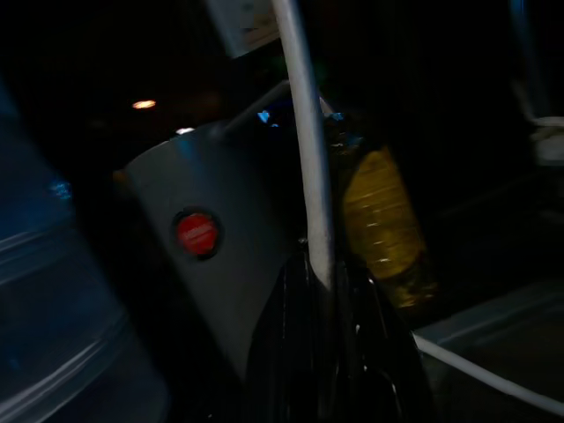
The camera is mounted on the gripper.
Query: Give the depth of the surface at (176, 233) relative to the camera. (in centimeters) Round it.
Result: 30
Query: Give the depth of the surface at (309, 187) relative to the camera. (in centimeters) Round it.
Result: 9
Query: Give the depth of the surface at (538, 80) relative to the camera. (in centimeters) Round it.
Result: 37
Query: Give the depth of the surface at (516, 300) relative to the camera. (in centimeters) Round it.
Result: 34
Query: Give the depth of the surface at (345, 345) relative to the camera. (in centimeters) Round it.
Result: 7
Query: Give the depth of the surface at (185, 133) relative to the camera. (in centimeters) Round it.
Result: 30
